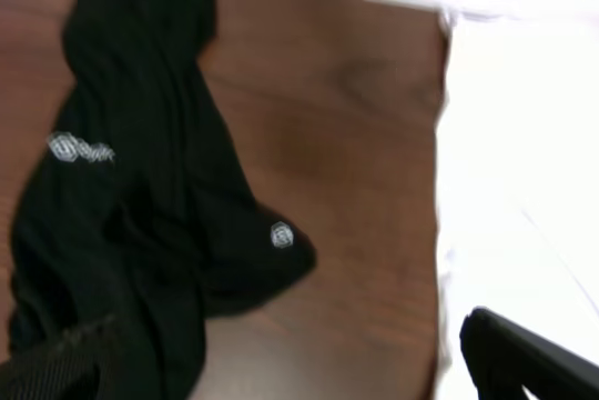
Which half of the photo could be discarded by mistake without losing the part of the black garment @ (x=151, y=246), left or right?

Right.

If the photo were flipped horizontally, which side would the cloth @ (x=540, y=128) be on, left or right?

Left.

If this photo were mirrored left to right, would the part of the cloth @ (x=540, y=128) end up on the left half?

Yes.

